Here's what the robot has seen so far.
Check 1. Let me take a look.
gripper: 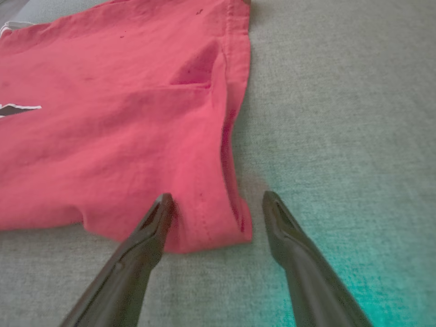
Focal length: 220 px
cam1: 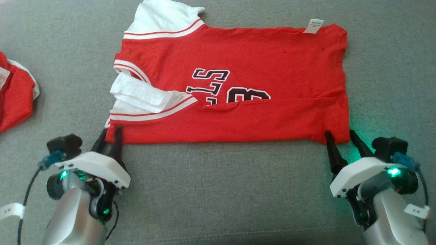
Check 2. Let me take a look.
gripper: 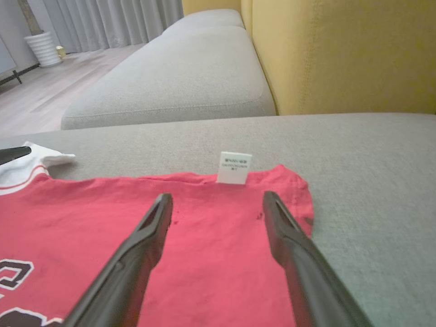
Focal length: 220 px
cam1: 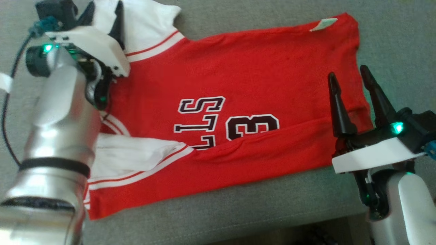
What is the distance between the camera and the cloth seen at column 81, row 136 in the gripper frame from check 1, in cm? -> 12.4 cm
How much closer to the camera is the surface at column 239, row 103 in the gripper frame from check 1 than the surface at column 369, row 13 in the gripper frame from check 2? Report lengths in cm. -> 23.2 cm
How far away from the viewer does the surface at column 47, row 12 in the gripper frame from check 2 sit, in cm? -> 320.2 cm
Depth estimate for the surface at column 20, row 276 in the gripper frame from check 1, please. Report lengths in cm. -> 9.8 cm
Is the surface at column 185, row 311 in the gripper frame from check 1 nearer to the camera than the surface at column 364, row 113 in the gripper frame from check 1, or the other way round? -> the surface at column 185, row 311 in the gripper frame from check 1
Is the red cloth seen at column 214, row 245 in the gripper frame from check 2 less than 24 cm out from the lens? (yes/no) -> yes
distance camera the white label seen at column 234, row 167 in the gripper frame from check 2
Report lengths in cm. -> 19.1 cm
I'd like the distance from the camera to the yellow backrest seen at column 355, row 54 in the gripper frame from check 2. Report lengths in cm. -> 39.7 cm
